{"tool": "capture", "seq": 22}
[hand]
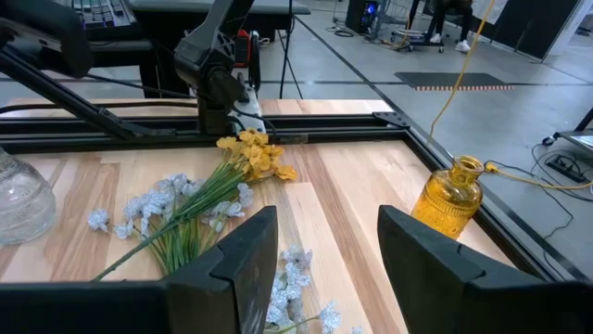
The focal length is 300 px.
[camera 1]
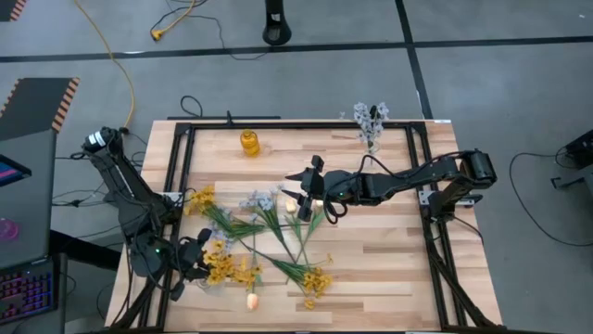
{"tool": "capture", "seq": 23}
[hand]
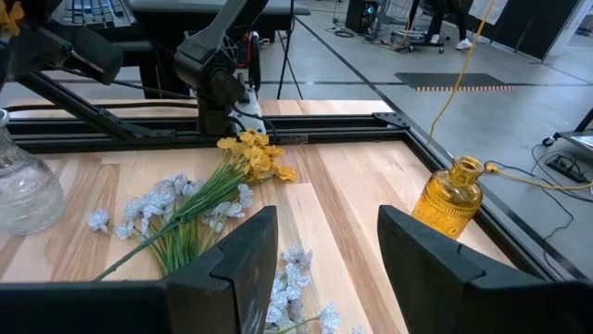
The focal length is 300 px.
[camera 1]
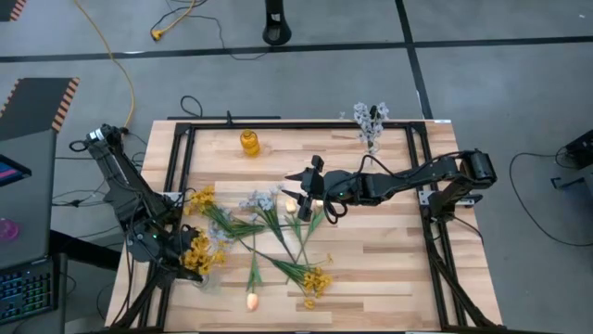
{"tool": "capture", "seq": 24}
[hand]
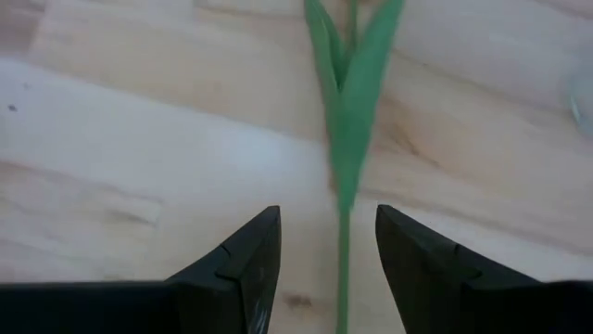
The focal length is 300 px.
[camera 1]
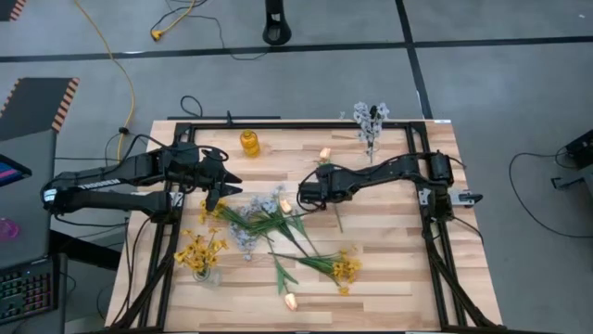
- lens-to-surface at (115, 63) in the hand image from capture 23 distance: 29 centimetres
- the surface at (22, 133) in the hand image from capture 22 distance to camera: 46 centimetres
